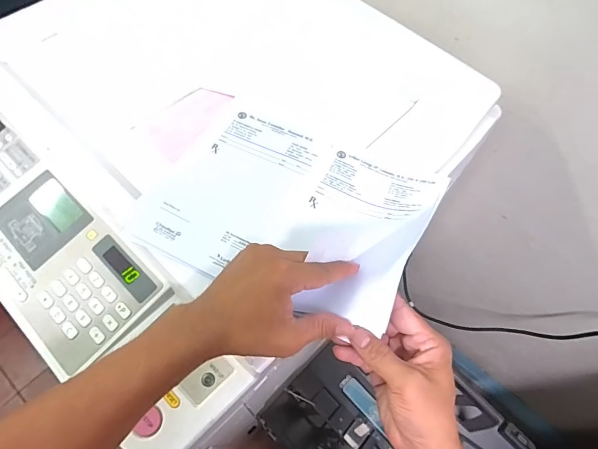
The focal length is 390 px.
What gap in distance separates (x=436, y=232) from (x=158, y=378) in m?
0.75

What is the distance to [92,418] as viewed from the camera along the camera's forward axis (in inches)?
10.40

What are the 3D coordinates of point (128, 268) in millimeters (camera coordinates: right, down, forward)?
(-189, 49, 437)

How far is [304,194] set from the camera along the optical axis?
43.9cm

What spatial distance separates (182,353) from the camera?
0.29 meters

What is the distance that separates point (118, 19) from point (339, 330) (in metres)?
0.56

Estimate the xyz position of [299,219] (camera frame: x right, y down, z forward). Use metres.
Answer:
(0.001, -0.006, 0.423)

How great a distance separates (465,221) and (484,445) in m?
0.49

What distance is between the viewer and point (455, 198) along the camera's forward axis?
0.80m

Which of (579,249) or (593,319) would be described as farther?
(593,319)

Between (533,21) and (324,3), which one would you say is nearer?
(533,21)

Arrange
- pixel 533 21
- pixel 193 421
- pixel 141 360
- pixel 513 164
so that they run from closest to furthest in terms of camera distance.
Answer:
pixel 141 360
pixel 193 421
pixel 533 21
pixel 513 164

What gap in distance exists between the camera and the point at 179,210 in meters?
0.42

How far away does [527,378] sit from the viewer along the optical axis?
3.529 feet

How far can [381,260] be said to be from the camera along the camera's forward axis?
0.36m

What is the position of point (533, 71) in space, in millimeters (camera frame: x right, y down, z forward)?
(327, -212, 548)

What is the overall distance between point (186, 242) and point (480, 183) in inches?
22.69

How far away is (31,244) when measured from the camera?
45.1 cm

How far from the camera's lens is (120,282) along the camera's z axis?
0.43 meters

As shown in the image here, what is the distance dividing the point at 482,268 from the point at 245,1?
72.7cm

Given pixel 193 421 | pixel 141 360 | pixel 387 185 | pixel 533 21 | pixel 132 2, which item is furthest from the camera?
pixel 132 2

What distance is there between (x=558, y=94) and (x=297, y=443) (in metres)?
0.81
